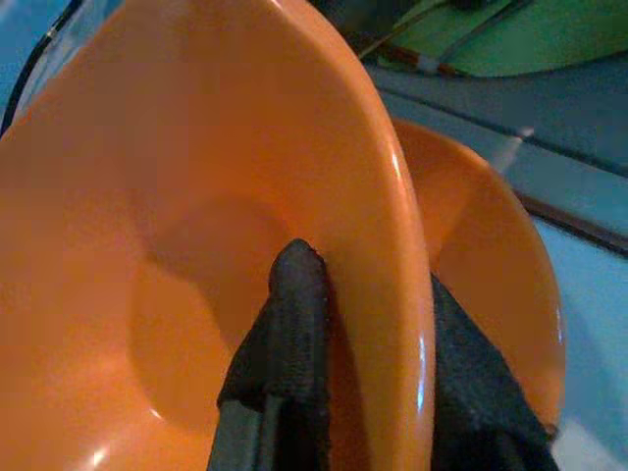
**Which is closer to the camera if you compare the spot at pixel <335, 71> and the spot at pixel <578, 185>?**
the spot at pixel <335, 71>

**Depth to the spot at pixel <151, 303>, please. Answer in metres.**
about 0.153 m

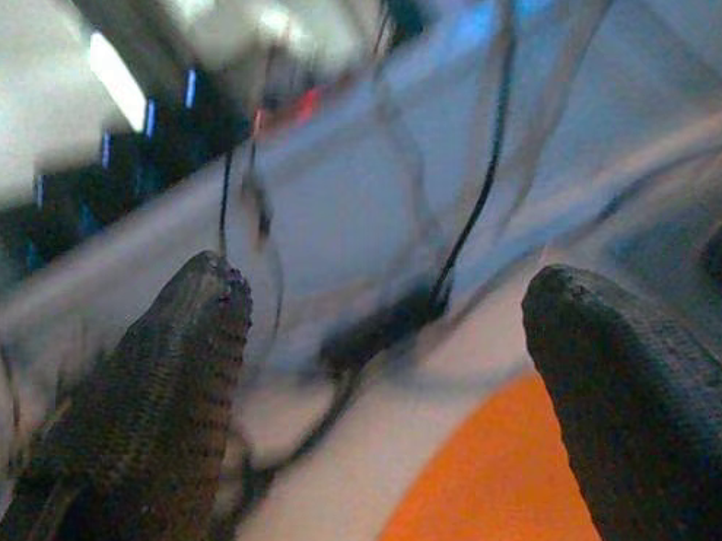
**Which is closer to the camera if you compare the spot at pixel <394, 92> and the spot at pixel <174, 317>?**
the spot at pixel <174, 317>

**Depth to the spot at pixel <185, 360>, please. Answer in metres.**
about 0.073 m

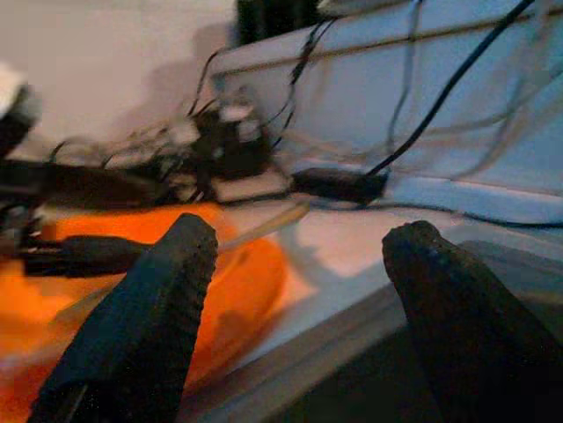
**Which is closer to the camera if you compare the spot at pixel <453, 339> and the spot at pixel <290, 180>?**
the spot at pixel <453, 339>

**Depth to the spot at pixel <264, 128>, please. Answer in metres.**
about 0.679 m

